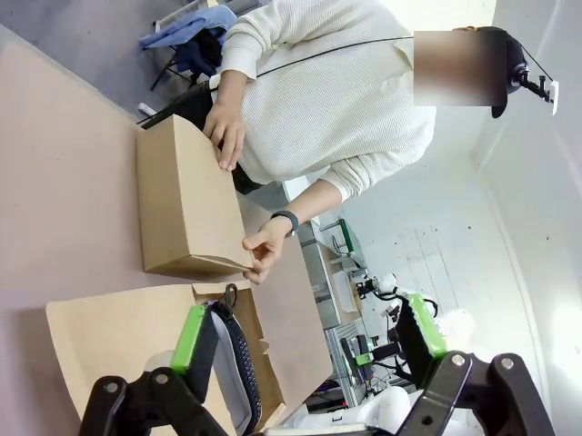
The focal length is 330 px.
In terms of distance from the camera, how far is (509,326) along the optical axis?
2850mm

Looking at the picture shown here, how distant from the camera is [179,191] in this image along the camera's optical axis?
444 millimetres

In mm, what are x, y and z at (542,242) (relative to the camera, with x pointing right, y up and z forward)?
(2315, -185, 2412)

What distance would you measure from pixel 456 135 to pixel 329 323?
2369 millimetres

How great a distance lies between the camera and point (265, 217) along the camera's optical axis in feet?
3.323

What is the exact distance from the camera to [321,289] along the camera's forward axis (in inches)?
92.94

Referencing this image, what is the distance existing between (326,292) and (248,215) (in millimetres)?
1595

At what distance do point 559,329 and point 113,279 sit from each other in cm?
344.7

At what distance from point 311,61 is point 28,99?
606mm

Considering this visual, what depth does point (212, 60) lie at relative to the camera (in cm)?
209.0

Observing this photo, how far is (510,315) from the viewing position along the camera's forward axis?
2.873 meters

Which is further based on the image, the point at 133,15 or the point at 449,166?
the point at 449,166

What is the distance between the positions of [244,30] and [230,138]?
282mm

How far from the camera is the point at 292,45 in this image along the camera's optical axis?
0.731m

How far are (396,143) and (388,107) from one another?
0.322 feet

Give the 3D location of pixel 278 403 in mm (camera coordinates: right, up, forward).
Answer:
(-21, -318, 520)

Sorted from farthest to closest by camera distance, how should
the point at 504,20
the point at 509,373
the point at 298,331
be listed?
1. the point at 504,20
2. the point at 298,331
3. the point at 509,373

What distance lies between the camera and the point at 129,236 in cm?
43.6

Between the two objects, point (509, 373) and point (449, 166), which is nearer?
point (509, 373)

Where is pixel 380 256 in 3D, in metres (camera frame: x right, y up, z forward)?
(0.998, -0.376, 3.570)

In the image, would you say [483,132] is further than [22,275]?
Yes

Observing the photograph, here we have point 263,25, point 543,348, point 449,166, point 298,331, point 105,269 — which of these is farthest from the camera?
point 449,166

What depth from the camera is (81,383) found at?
8.70 inches
